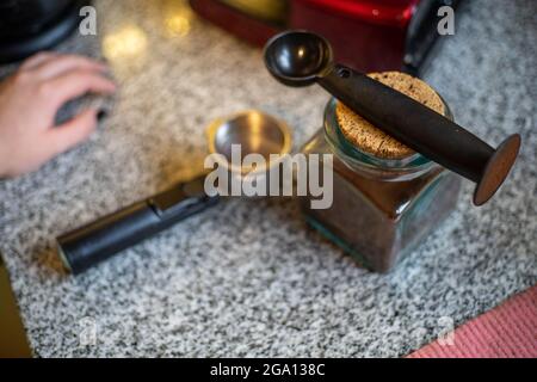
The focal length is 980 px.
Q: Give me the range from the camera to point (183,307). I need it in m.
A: 0.687 meters
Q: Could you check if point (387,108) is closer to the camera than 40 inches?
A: yep
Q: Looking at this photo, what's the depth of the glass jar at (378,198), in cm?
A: 64.2 centimeters
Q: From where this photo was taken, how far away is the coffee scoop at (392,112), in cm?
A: 59.5 centimeters
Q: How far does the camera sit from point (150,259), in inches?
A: 27.9 inches
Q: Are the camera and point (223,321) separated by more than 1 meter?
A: nope
